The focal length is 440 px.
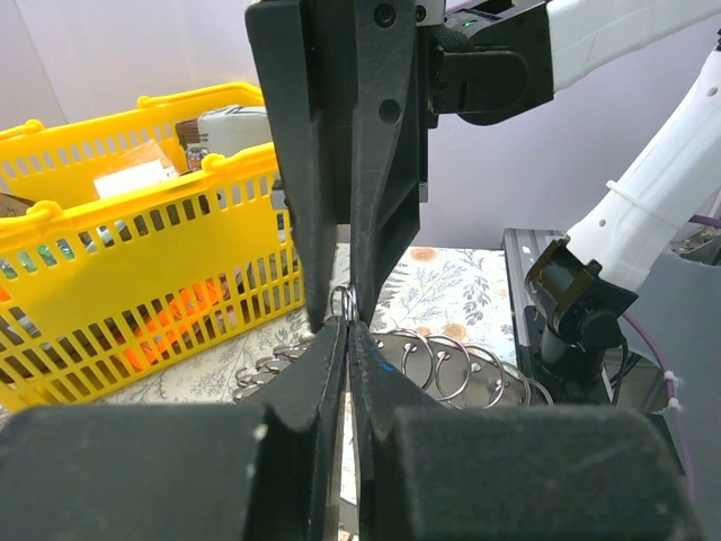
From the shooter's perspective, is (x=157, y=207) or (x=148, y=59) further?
(x=148, y=59)

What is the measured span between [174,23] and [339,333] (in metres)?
0.678

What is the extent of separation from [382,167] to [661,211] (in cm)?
31.2

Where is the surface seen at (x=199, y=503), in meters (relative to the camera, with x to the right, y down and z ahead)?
(-0.011, 0.016, 0.031)

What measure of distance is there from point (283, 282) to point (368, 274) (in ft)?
1.343

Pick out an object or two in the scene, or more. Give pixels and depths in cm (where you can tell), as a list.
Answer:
- small split ring [344,302]
- yellow basket [113,282]: 42.8 cm

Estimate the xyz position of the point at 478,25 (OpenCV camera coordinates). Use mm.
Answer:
(67, -132, 232)

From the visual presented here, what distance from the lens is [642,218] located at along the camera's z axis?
36.0 cm

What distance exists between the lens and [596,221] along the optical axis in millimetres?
392

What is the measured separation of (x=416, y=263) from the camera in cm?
67.4

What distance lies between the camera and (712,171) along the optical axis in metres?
0.338

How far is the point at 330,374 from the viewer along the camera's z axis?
0.098 m

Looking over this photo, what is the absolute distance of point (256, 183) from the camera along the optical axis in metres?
0.455

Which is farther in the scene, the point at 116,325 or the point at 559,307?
the point at 116,325

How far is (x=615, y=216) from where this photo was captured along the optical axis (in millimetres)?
375

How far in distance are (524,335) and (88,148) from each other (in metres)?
0.632

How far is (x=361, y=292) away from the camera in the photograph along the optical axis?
0.501 ft

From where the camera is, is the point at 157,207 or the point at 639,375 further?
the point at 639,375
